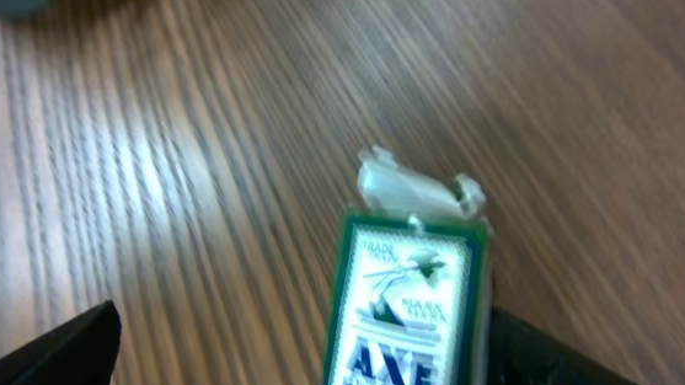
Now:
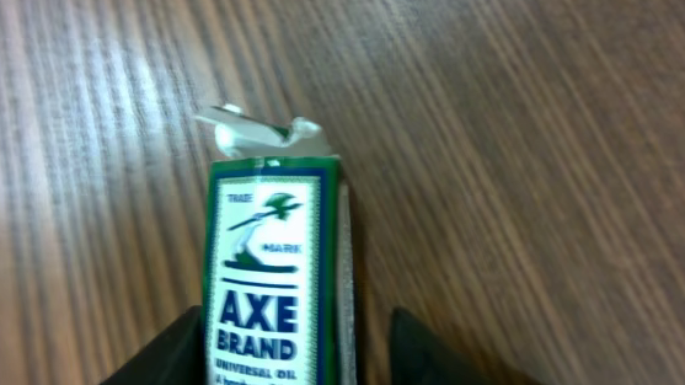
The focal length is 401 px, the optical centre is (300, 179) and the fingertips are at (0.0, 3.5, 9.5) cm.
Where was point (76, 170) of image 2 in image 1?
[94, 267]
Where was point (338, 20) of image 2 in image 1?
[318, 124]
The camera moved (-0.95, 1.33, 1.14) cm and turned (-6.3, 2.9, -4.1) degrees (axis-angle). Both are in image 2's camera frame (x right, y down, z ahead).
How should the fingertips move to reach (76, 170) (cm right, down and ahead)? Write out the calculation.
Match in image 1: (94, 267)
Lens distortion: small
With the camera's turn undone = (94, 267) rotated by (6.3, -2.9, 4.1) degrees = (67, 208)
Parallax in y = 208 − 170 = 38 px
Pixels from centre = 208 − 179 = 29 px
Depth = (focal length × move down − pixels from centre × move ahead) ÷ parallax = (401 × 1.33 − 29 × 1.14) ÷ 38 = (533.33 − 33.06) ÷ 38 = 500.27 ÷ 38 = 13.2 cm
Right of the camera = (x − centre x) × depth ÷ focal length = (76 − 300) × 13.2 ÷ 401 = -7.4 cm
Down from the camera = (y − centre y) × depth ÷ focal length = (170 − 179) × 13.2 ÷ 401 = -0.3 cm
Offset = (right, down, depth) − fingertips = (-7.4, -0.3, 13.2) − (0.0, 3.5, 9.5) = (-7.4, -3.8, 3.7) cm
If I closed now, would that point be between the fingertips? no
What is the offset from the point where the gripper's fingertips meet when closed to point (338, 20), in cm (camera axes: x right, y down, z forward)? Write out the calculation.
Match in image 1: (318, 124)
Lens distortion: small
With the camera's turn undone = (318, 124) rotated by (6.3, -2.9, 4.1) degrees = (303, 79)
Parallax in y = 79 − 20 = 59 px
Pixels from centre = 79 − 179 = -100 px
Depth = (focal length × move down − pixels from centre × move ahead) ÷ parallax = (401 × 1.33 − (-100) × 1.14) ÷ 59 = (533.33 − (-114)) ÷ 59 = 647.33 ÷ 59 = 11.0 cm
Right of the camera = (x − centre x) × depth ÷ focal length = (338 − 300) × 11.0 ÷ 401 = 1.0 cm
Down from the camera = (y − centre y) × depth ÷ focal length = (20 − 179) × 11.0 ÷ 401 = -4.4 cm
Offset = (right, down, depth) − fingertips = (1.0, -4.4, 11.0) − (0.0, 3.5, 9.5) = (1.0, -7.9, 1.5) cm
If I closed now, would that point be between the fingertips? no
